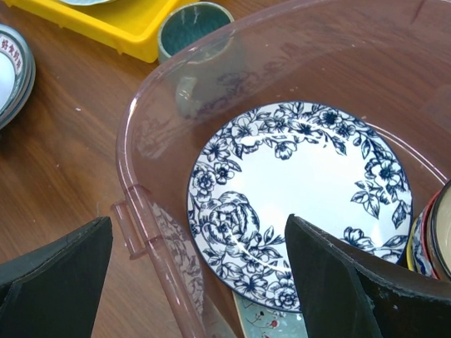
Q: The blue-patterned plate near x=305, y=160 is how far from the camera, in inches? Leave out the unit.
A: 13.8
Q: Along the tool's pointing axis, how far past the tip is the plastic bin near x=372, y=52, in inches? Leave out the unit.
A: 8.3
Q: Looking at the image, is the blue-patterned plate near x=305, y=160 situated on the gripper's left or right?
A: right
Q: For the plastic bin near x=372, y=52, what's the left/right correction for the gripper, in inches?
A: right by 6.5
